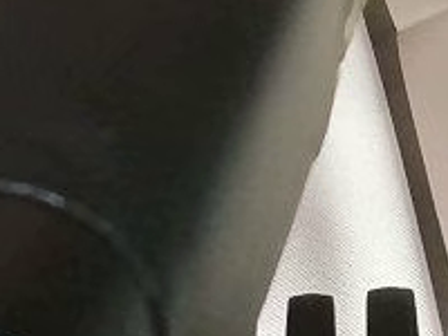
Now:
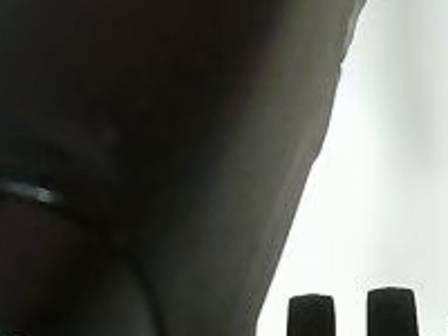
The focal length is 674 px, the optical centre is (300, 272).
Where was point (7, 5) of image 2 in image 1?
on the gripper
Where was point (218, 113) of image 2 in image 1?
on the gripper
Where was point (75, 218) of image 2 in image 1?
on the gripper
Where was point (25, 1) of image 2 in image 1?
on the gripper
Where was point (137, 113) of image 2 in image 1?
on the gripper
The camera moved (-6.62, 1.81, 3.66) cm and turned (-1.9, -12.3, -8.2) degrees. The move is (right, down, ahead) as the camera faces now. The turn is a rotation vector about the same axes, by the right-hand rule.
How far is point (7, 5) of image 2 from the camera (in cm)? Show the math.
In image 1: it moves with the camera, so can't triangulate
Estimated depth ≈ 6.3 cm
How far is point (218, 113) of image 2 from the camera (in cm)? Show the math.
In image 1: it moves with the camera, so can't triangulate
Estimated depth ≈ 6.5 cm
